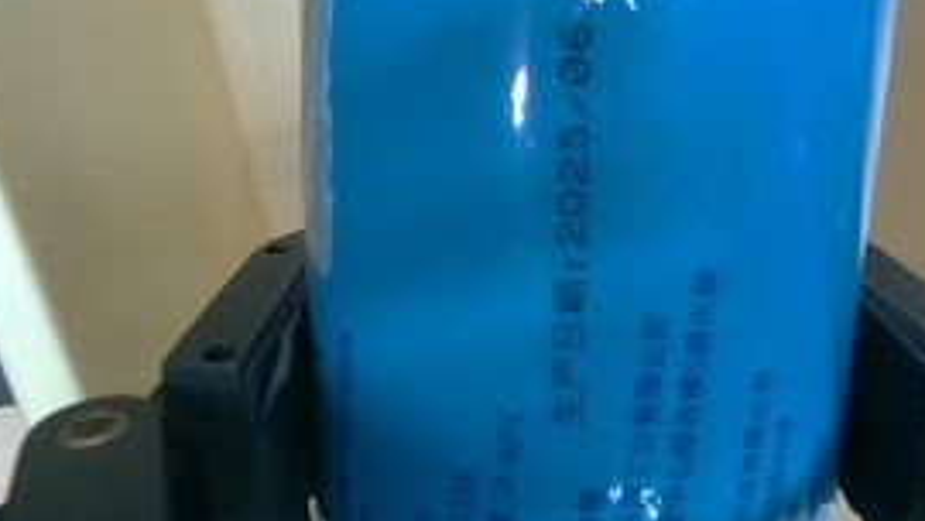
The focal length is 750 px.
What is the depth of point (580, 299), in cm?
6.2
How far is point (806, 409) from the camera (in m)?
0.069
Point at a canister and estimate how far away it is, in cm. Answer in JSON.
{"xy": [580, 248], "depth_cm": 6.1}
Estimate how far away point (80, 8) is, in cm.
15.0
